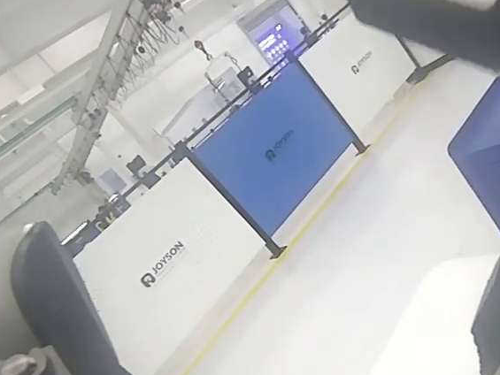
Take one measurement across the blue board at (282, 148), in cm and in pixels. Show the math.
Real size ≈ 79.4 cm
Edges: (242, 106), (315, 183)
Apparent size = √((315 − 242)² + (183 − 106)²) = 106 px
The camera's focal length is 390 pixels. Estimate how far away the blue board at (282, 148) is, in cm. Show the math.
Distance = focal length × real size ÷ apparent size = 390 × 79.4 ÷ 106 = 292.1 cm
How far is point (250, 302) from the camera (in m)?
2.880
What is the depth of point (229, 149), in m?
2.825
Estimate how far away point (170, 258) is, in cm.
259.2
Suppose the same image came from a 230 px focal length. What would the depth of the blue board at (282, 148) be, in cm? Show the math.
Distance = focal length × real size ÷ apparent size = 230 × 79.4 ÷ 106 = 172.3 cm
